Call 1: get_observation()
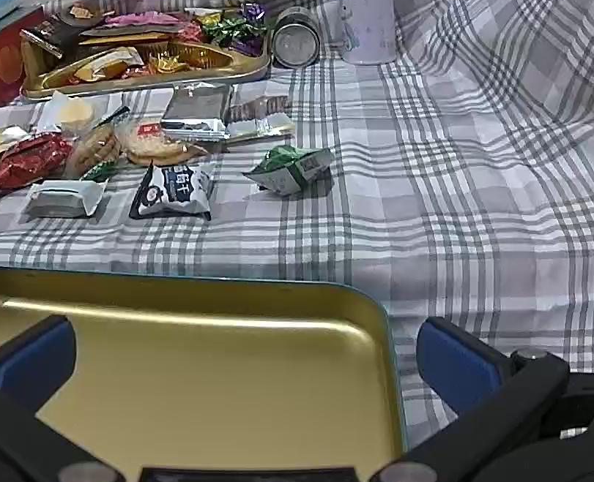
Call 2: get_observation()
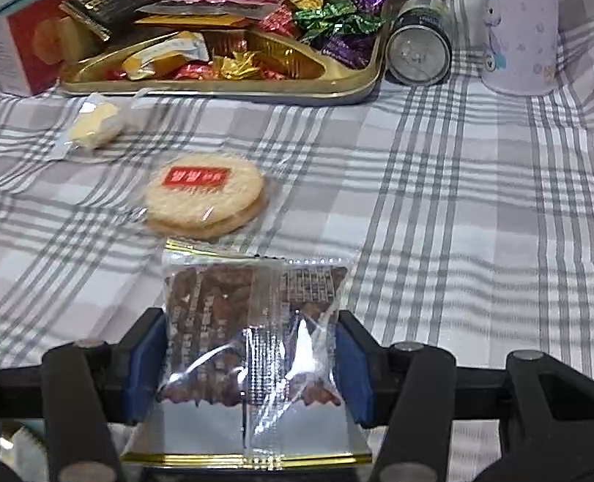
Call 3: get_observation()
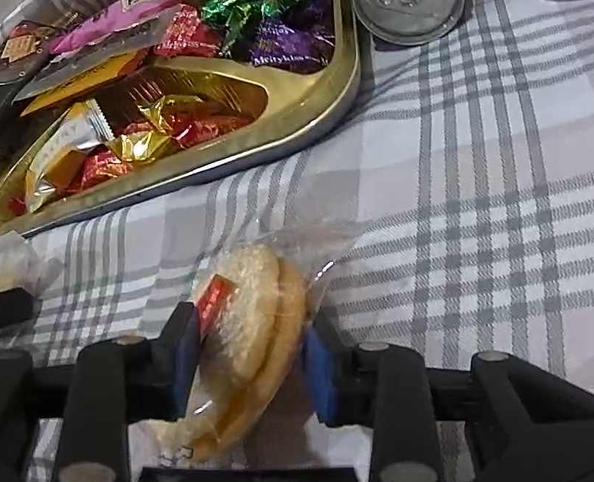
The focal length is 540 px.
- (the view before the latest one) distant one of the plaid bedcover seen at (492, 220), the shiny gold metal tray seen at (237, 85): shiny gold metal tray
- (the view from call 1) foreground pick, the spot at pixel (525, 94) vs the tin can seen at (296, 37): spot at pixel (525, 94)
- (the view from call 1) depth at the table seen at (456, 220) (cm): 37.1
